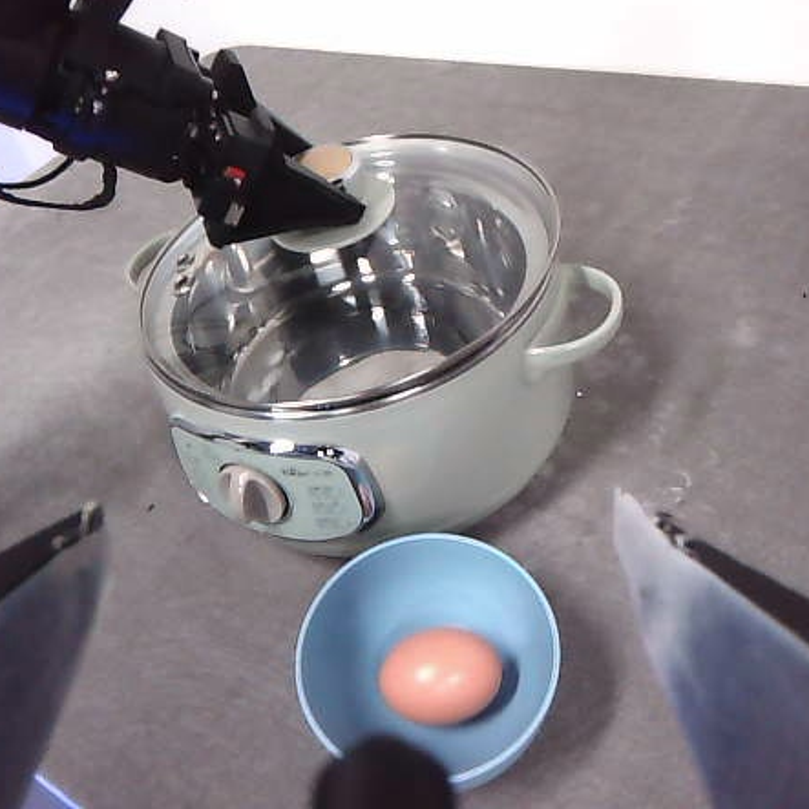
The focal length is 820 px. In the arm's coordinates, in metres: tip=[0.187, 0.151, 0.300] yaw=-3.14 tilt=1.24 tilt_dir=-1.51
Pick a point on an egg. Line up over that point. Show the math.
Egg: pixel (439, 676)
Going straight down, the gripper lands: below the image
Gap right in the image ≈ -0.006 m
Gap up in the image ≈ 0.111 m
Image right, in the arm's axes = (cos(yaw), sin(yaw)) = (cos(-3.14), sin(-3.14)) = (-1.000, -0.002)
Image up, in the arm's axes = (-sin(yaw), cos(yaw)) = (0.002, -1.000)
Move = gap right × image right + gap up × image up = -0.006 × (-1.000, -0.002) + 0.111 × (0.002, -1.000) = (0.006, -0.111) m
Target = tip + move = (0.187, 0.151) + (0.006, -0.111) = (0.193, 0.040) m
Length of the move = √(0.006² + (-0.111)²) = 0.111 m
Already lined up (within 0.02 m)? 0.111 ≥ 0.02, so no
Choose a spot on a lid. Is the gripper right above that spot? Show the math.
Lid: pixel (362, 315)
Going straight down, the gripper lands: below the image
Gap right in the image ≈ -0.041 m
Gap up in the image ≈ 0.369 m
Image right, in the arm's axes = (cos(yaw), sin(yaw)) = (cos(-3.14), sin(-3.14)) = (-1.000, -0.002)
Image up, in the arm's axes = (-sin(yaw), cos(yaw)) = (0.002, -1.000)
Move = gap right × image right + gap up × image up = -0.041 × (-1.000, -0.002) + 0.369 × (0.002, -1.000) = (0.042, -0.369) m
Target = tip + move = (0.187, 0.151) + (0.042, -0.369) = (0.229, -0.218) m
Length of the move = √(0.042² + (-0.369)²) = 0.371 m
Lined up (within 0.02 m)? 0.371 ≥ 0.02, so no
